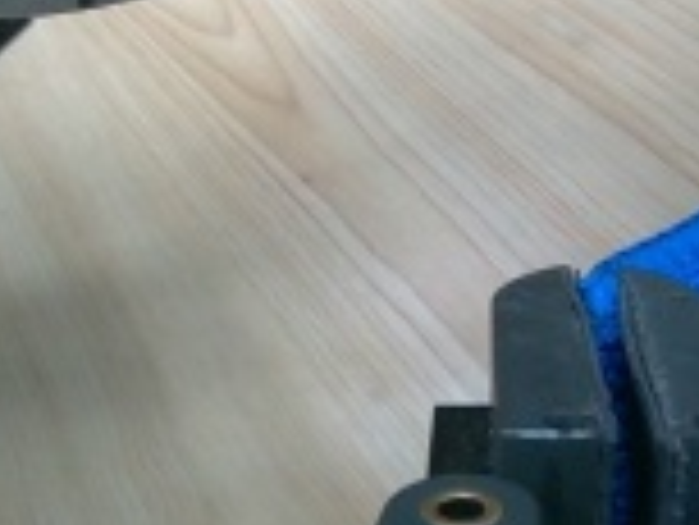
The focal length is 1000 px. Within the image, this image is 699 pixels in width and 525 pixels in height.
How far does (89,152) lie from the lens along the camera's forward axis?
10.34 inches

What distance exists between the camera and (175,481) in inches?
7.57

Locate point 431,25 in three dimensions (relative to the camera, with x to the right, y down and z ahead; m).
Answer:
(0.023, -0.065, 0.273)

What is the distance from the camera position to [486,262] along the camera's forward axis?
0.21m

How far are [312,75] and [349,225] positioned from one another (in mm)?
57

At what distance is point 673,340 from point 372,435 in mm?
108

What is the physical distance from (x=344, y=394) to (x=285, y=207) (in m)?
0.06

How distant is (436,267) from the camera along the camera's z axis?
0.21 metres

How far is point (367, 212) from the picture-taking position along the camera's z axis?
23.0 centimetres

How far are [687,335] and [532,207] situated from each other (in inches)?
5.26

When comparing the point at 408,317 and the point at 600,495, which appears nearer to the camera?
the point at 600,495

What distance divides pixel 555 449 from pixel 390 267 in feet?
0.47

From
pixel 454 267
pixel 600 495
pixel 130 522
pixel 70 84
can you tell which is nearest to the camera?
pixel 600 495

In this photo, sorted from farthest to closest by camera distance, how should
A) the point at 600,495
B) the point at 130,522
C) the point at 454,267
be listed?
the point at 454,267
the point at 130,522
the point at 600,495

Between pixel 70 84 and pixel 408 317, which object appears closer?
pixel 408 317

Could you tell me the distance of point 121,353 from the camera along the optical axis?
216 millimetres

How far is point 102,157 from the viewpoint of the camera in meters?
0.26

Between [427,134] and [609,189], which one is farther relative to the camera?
[427,134]

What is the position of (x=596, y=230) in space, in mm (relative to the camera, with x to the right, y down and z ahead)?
(54, -7, 213)

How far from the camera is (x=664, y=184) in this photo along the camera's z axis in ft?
0.71

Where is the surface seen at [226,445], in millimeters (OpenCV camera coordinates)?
(-23, 35, 196)

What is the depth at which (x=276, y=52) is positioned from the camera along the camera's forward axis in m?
0.28

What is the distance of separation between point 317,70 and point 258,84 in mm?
16
